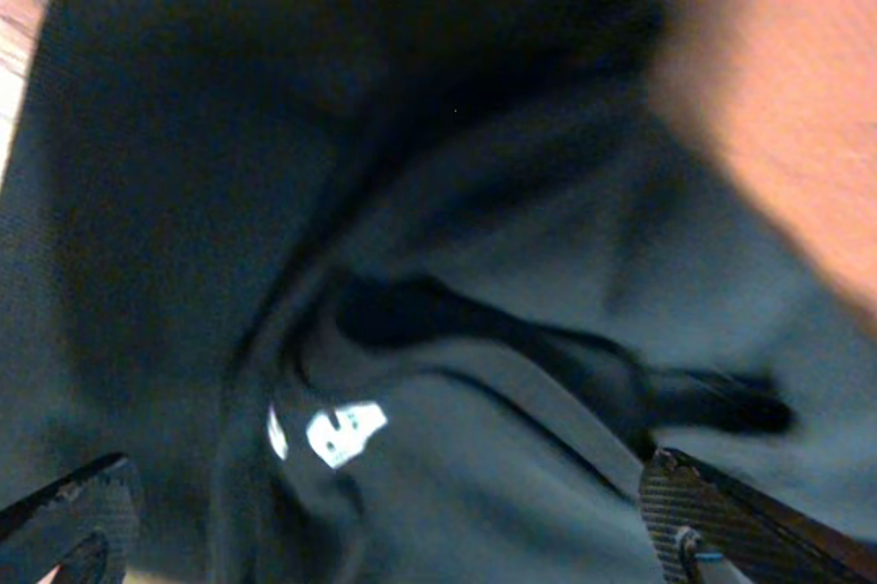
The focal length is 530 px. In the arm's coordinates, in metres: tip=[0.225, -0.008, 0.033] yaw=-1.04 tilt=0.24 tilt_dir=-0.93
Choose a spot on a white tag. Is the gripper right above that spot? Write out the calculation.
White tag: at (332, 437)
Where the gripper would land: (346, 352)
Gap right in the image ≈ -0.005 m
Gap up in the image ≈ -0.026 m
Image right, in the arm's axes = (cos(yaw), sin(yaw)) = (cos(-1.04), sin(-1.04)) = (0.506, -0.862)
Image up, in the arm's axes = (-sin(yaw), cos(yaw)) = (0.862, 0.506)
Move = gap right × image right + gap up × image up = -0.005 × (0.506, -0.862) + (-0.026) × (0.862, 0.506) = (-0.025, -0.009) m
New position = tip + move = (0.225, -0.008) + (-0.025, -0.009) = (0.200, -0.017) m
Length of the move = √((-0.025)² + (-0.009)²) = 0.027 m
Lined up (within 0.02 m)? 0.027 ≥ 0.02, so no
